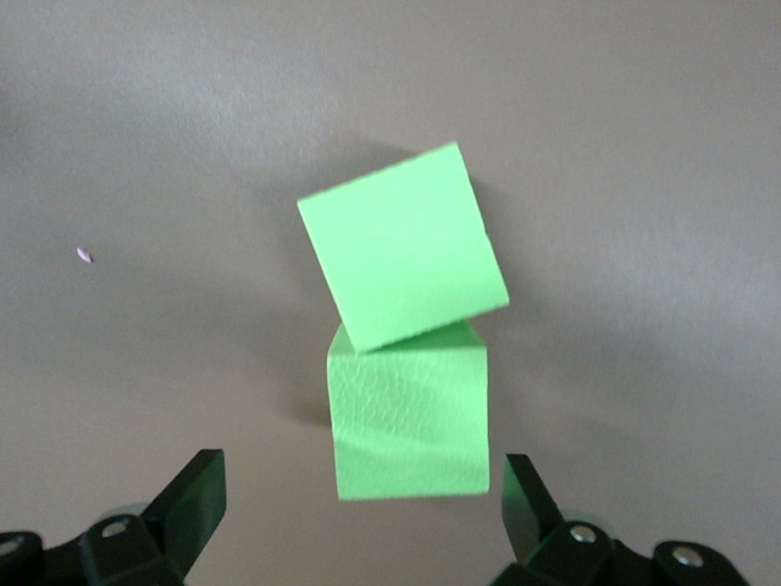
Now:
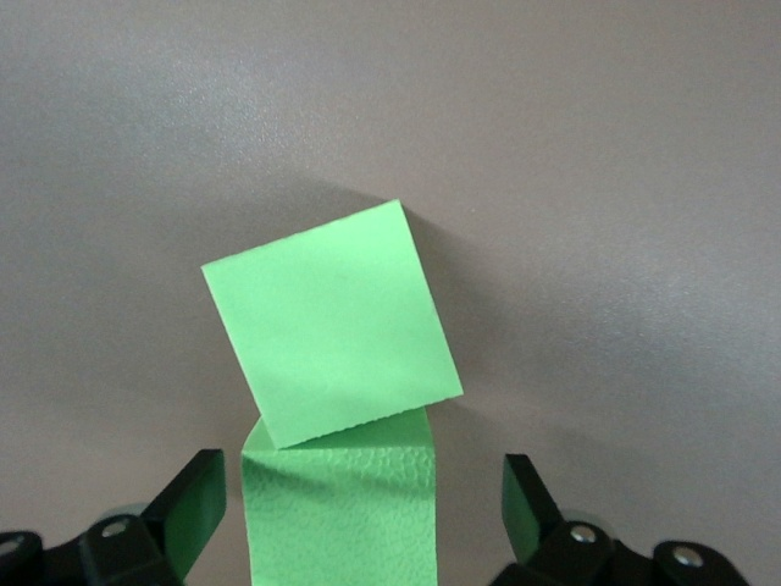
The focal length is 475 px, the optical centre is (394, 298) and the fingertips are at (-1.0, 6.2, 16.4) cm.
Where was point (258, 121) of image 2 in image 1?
[320, 91]
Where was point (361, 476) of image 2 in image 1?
[426, 375]
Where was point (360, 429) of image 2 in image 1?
[425, 337]
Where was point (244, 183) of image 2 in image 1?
[310, 145]
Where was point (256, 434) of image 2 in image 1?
[340, 340]
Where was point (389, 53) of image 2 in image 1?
[431, 31]
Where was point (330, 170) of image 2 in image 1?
[384, 131]
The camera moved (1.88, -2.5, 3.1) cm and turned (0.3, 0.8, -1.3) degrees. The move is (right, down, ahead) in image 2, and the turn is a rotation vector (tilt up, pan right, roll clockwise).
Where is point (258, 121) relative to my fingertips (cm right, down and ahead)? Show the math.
In image 1: (320, 91)
Lens distortion: small
With the camera's turn undone = (320, 91) rotated by (-0.3, -0.8, 1.3) degrees = (318, 92)
Disparity in x = 318 − 258 = 60 px
Pixels from centre = 318 − 394 = -76 px
Depth = (focal length × move right − pixels from centre × move ahead) ÷ disparity = (475 × 1.88 − (-76) × 3.1) ÷ 60 = (893 − (-235.6)) ÷ 60 = 1128.6 ÷ 60 = 18.8 cm
Right of the camera = (x − centre x) × depth ÷ focal length = (258 − 394) × 18.8 ÷ 475 = -5.4 cm
Down from the camera = (y − centre y) × depth ÷ focal length = (121 − 298) × 18.8 ÷ 475 = -7.0 cm
Offset = (right, down, depth) − fingertips = (-5.4, -7.0, 18.8) − (-1.0, 6.2, 16.4) = (-4.4, -13.2, 2.4) cm
Would closing now pinch that exact spot? no
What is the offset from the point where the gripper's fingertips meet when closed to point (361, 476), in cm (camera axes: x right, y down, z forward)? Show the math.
In image 1: (426, 375)
Lens distortion: small
With the camera's turn undone = (426, 375) rotated by (-0.3, -0.8, 1.3) degrees = (418, 378)
Disparity in y = 378 − 476 = -98 px
Pixels from centre = 378 − 298 = 80 px
Depth = (focal length × move down − pixels from centre × move ahead) ÷ disparity = (475 × (-2.5) − 80 × 3.1) ÷ (-98) = (-1187.5 − 248) ÷ (-98) = -1435.5 ÷ (-98) = 14.6 cm
Right of the camera = (x − centre x) × depth ÷ focal length = (361 − 394) × 14.6 ÷ 475 = -1.0 cm
Down from the camera = (y − centre y) × depth ÷ focal length = (476 − 298) × 14.6 ÷ 475 = 5.5 cm
Offset = (right, down, depth) − fingertips = (-1.0, 5.5, 14.6) − (-1.0, 6.2, 16.4) = (0.0, -0.7, -1.8) cm
Would closing now pinch that exact spot? yes
